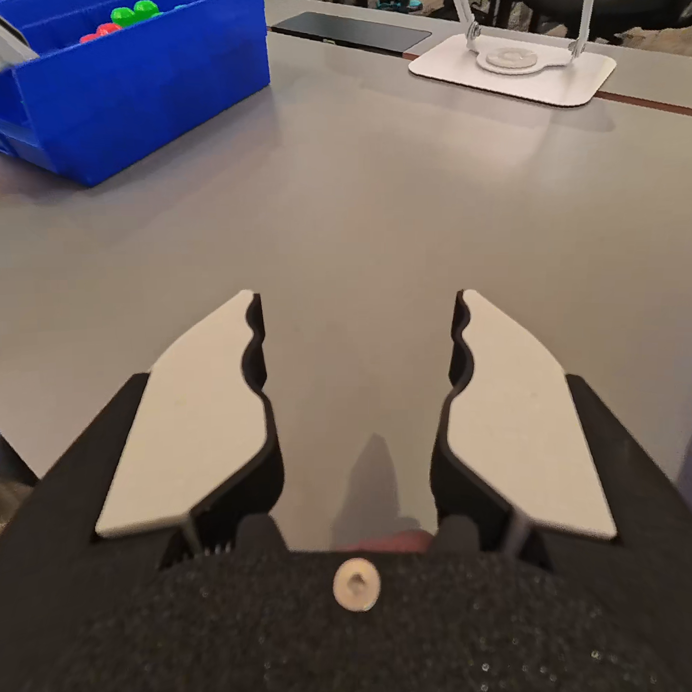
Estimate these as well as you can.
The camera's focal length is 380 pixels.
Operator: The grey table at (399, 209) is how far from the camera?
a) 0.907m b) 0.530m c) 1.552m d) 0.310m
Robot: d
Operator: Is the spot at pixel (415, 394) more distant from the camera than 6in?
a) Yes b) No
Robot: a
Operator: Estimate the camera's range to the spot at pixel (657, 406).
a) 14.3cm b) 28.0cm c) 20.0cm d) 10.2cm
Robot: c
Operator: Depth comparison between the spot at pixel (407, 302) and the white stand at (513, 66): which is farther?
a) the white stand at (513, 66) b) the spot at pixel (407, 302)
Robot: a
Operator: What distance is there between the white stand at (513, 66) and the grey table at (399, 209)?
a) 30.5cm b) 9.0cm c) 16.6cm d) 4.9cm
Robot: a
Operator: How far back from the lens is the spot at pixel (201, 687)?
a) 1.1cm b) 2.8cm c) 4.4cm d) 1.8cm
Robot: c
